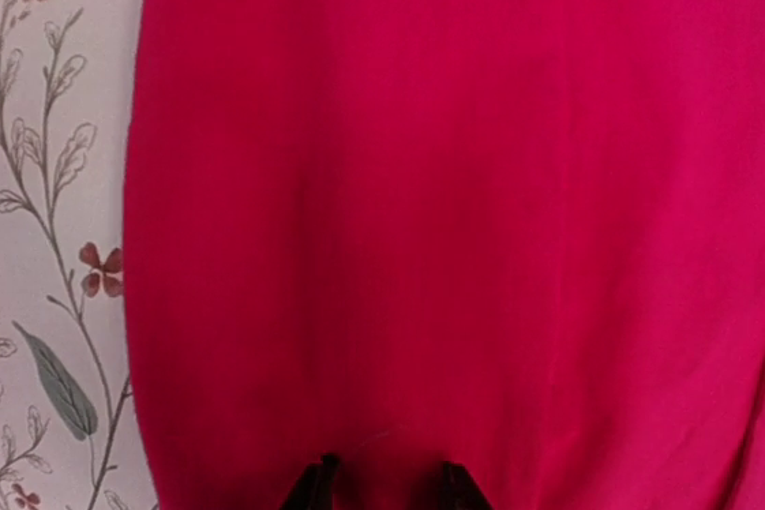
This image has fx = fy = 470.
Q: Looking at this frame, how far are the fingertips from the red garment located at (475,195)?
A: Around 6.4 centimetres, I'd say.
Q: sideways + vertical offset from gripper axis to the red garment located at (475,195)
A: Move 1.7 centimetres right and 5.8 centimetres up.
